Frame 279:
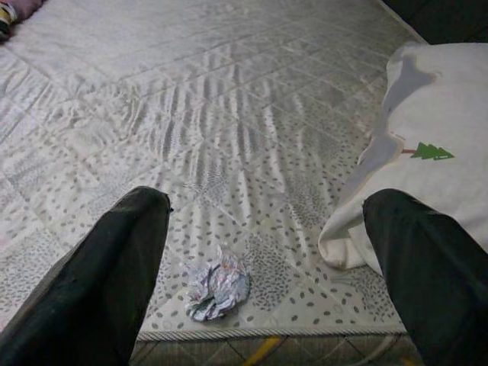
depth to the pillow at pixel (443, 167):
39.0 cm
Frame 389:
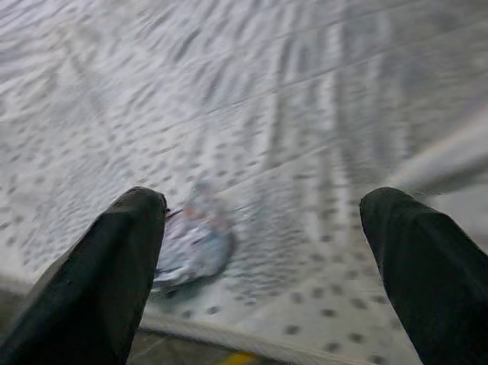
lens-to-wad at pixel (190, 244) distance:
21.8 cm
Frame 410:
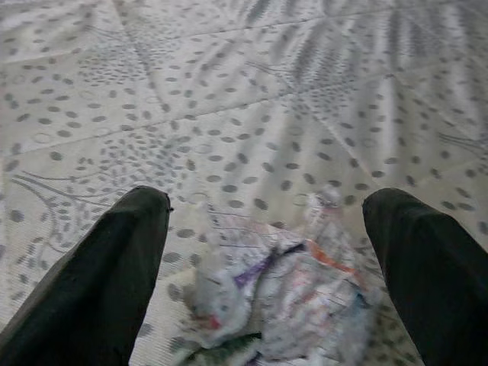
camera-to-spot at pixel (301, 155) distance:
19.8 cm
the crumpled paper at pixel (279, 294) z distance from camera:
12.1 cm
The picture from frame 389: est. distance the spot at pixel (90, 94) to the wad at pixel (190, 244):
24.9 cm
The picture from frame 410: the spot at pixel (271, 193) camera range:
17.9 cm
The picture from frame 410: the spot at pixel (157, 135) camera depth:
19.9 cm
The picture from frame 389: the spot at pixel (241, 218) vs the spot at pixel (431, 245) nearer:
The spot at pixel (431, 245)
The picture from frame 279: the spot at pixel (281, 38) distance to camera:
94.4 cm
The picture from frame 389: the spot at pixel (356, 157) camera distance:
30.2 cm
